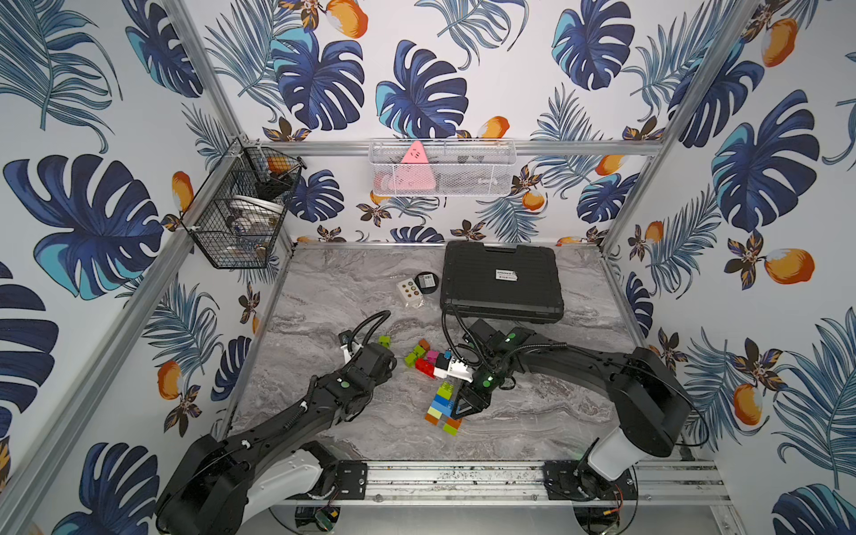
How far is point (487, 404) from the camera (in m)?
0.709
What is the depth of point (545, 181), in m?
1.072
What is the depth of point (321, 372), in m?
0.932
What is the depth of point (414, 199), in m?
1.136
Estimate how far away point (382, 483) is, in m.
0.774
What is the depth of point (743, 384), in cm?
71.1
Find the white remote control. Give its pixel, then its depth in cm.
(408, 290), 106.9 cm
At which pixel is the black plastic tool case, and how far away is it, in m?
(518, 281), 1.052 m
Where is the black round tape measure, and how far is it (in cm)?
(427, 281), 111.3 cm
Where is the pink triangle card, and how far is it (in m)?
(415, 170), 0.934 m
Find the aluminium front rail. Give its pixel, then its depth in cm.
(388, 481), 77.3 cm
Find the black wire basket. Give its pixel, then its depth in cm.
(236, 222), 85.0 cm
